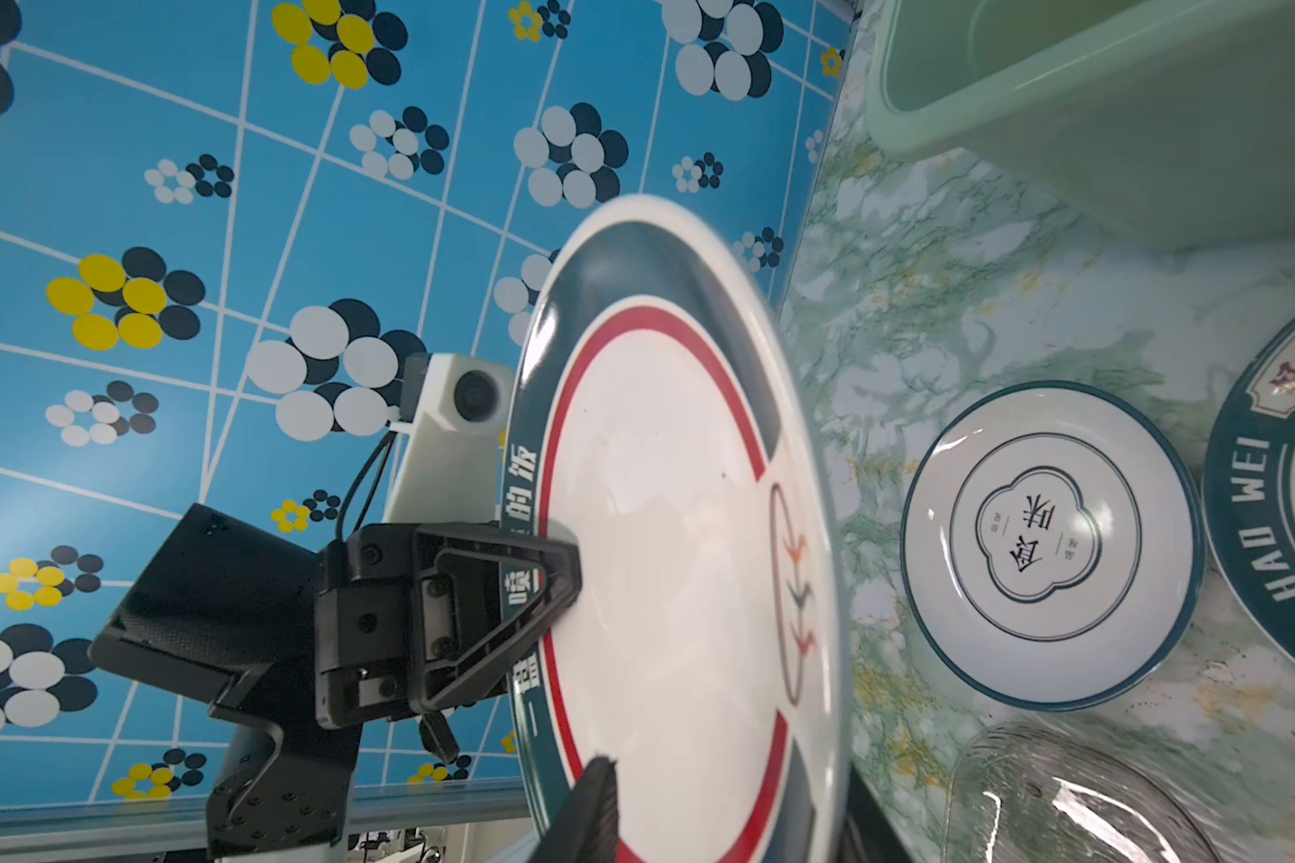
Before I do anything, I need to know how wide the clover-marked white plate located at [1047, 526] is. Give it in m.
0.172 metres wide.
